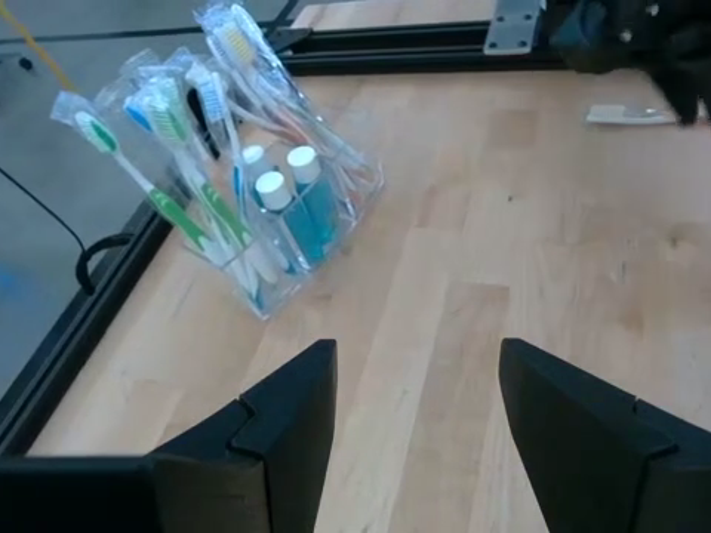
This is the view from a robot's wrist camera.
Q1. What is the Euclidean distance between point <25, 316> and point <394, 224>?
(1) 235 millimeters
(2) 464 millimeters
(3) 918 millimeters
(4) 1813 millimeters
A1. (4)

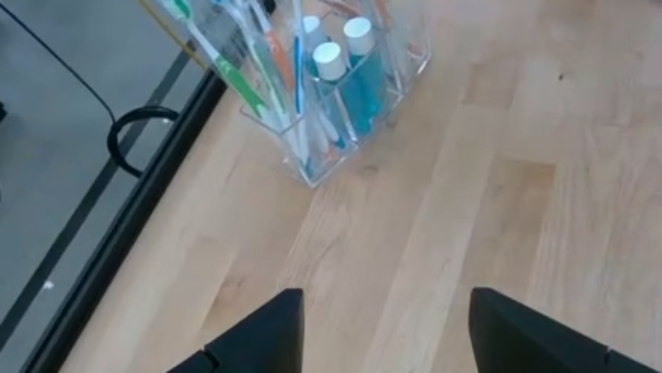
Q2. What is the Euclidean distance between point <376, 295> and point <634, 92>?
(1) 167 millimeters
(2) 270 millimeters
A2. (2)

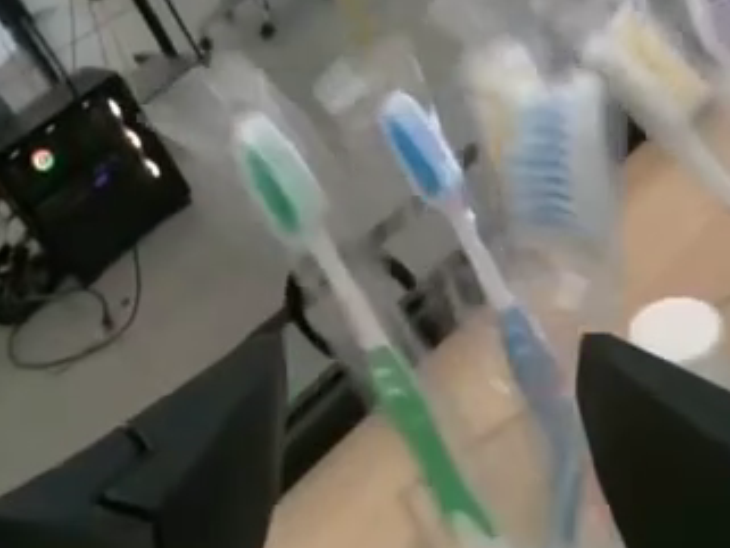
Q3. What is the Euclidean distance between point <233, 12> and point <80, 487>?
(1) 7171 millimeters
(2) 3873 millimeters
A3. (2)

